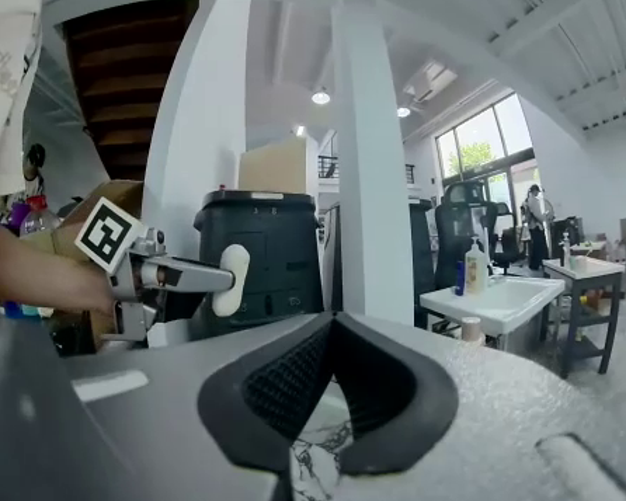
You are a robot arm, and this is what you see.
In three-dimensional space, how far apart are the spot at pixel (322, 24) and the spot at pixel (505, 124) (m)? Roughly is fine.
about 4.9 metres

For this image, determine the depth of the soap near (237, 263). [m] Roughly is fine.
about 0.3 metres

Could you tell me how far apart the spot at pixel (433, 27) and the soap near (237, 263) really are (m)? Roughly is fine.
about 1.9 metres

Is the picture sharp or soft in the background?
The background is rather soft, with little fine detail.

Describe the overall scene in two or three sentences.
A wide-angle view from a gripper shows a bright, white-walled indoor space with tall windows, a pillar and a wooden staircase. On the left, an arm is next to a metal device carrying a black-and-white square marker, in front of a large dark bin. On the right are a white sink with bottles on it, a black office chair and a person standing in the background.

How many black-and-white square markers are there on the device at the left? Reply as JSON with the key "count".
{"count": 1}

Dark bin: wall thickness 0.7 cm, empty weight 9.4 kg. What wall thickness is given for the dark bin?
0.7 cm

